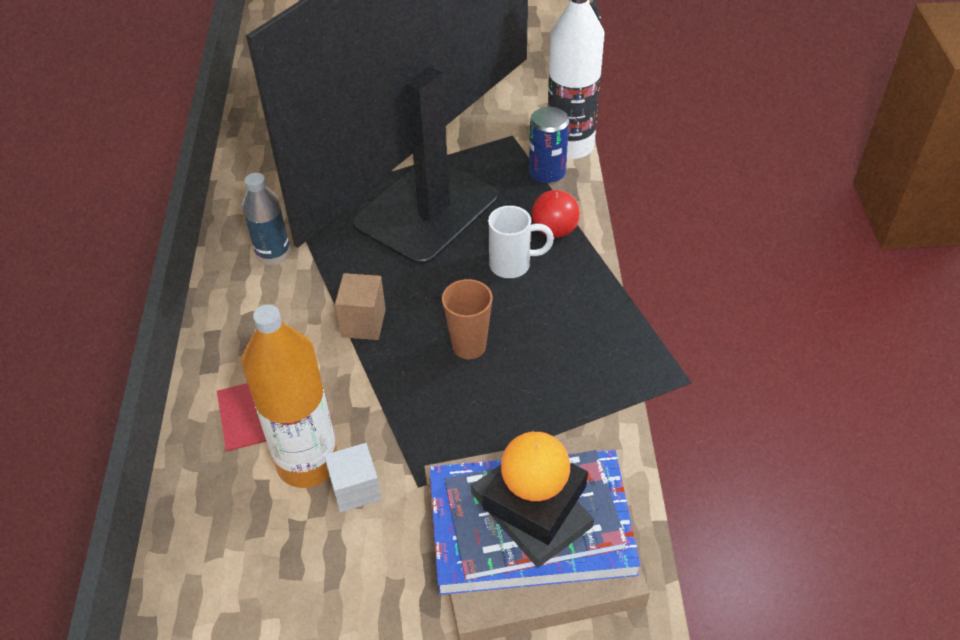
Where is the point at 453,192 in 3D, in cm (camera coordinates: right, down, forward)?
(-4.6, -22.1, 171.8)

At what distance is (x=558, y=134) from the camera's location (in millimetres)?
1659

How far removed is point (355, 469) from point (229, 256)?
0.520m

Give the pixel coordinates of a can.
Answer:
[548, 144]

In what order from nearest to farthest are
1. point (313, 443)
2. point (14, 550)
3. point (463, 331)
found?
point (313, 443), point (463, 331), point (14, 550)

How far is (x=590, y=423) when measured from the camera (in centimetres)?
141.3

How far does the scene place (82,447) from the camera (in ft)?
6.977

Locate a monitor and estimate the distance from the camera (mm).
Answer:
(381,110), 1458 mm

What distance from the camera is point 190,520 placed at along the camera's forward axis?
1.324m

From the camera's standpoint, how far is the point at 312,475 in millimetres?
1335

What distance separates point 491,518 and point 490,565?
0.207 ft

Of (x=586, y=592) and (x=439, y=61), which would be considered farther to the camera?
(x=439, y=61)

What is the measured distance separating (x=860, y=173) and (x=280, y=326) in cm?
190.1

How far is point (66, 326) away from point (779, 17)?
2294 mm

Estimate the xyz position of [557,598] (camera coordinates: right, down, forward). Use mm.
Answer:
(94, 337, 1201)

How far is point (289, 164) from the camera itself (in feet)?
4.408

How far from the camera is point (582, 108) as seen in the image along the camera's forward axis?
1705 mm

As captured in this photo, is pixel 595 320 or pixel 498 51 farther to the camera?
pixel 498 51

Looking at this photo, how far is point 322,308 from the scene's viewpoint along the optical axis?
156.5cm
